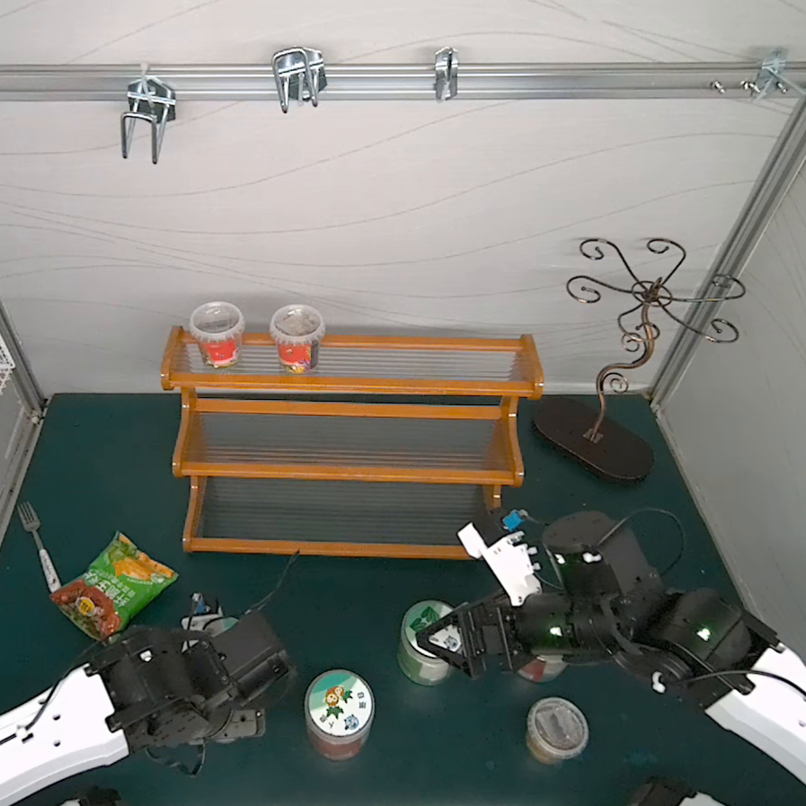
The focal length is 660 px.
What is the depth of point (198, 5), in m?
0.78
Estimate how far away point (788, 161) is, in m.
0.91
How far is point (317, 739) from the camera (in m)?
0.79
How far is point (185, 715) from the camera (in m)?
0.51
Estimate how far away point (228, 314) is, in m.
0.85
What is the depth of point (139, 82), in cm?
79.5
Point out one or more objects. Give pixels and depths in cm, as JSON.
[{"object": "white handled fork", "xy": [31, 519], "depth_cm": 106.4}, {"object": "metal hook", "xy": [775, 64], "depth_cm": 78.8}, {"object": "metal single hook", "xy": [446, 79], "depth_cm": 80.4}]
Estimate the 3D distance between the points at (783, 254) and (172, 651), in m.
1.01
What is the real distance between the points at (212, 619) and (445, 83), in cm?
68.6
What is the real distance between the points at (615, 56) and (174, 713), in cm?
92.2
